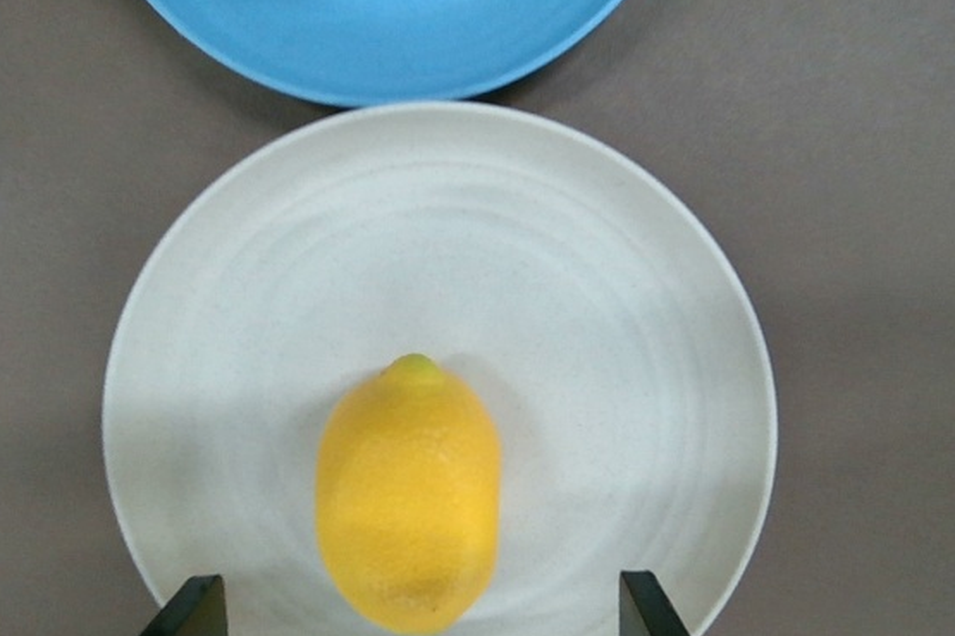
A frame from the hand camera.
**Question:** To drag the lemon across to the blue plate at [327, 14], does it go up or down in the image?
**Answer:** up

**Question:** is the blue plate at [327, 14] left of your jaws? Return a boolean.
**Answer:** True

